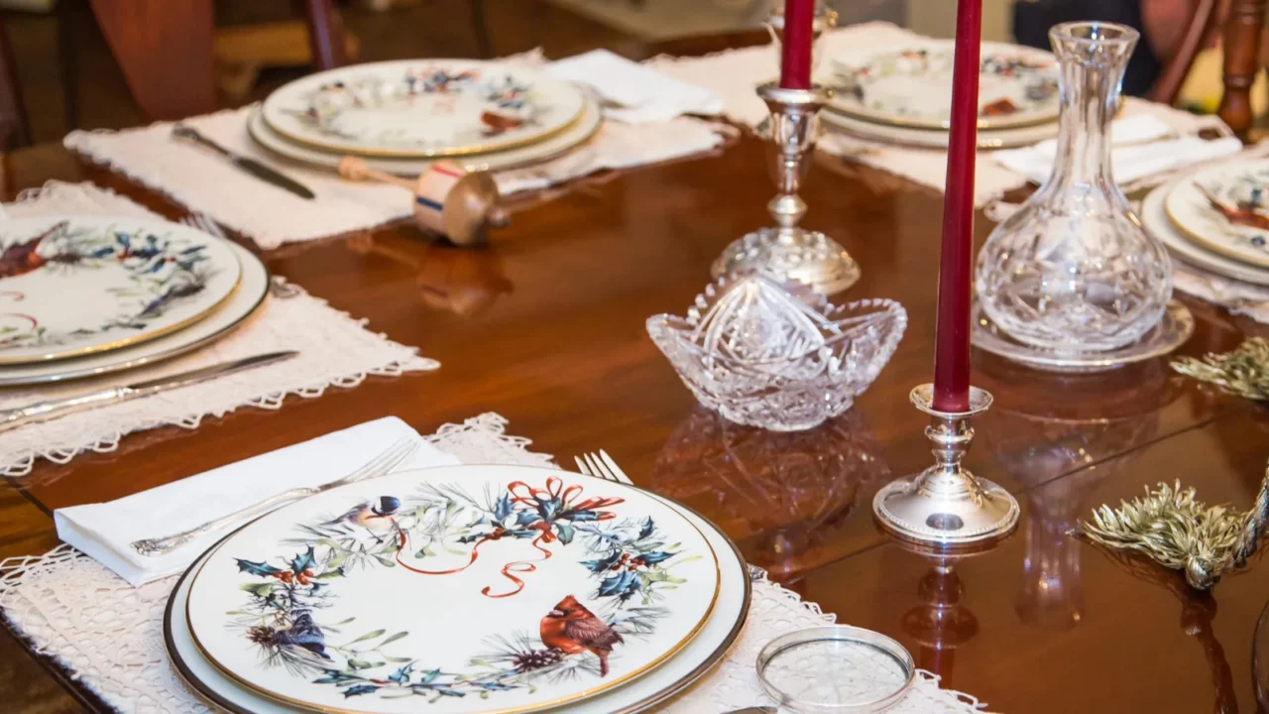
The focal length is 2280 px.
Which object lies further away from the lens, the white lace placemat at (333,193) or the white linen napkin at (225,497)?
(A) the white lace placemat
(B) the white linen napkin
A
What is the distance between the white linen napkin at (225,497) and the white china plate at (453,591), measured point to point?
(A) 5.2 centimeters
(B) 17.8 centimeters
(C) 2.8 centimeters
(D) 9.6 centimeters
B
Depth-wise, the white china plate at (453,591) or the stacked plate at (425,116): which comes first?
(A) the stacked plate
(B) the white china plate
B
